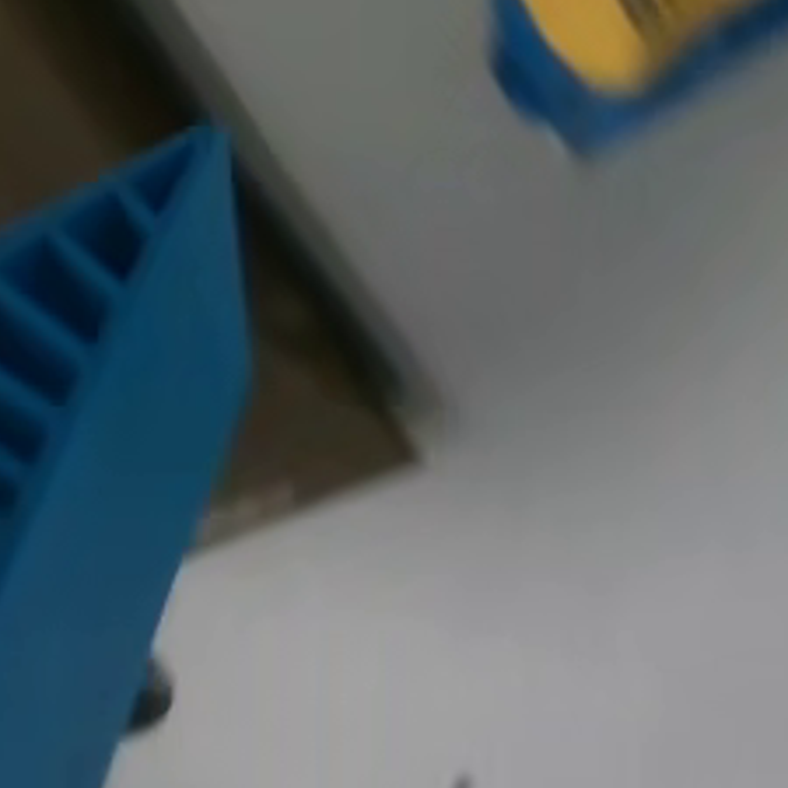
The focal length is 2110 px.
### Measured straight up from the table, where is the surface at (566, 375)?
It's 0.0 cm up.

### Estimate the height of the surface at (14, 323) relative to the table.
It's 15.1 cm up.

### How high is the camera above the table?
The camera is at 25.8 cm.

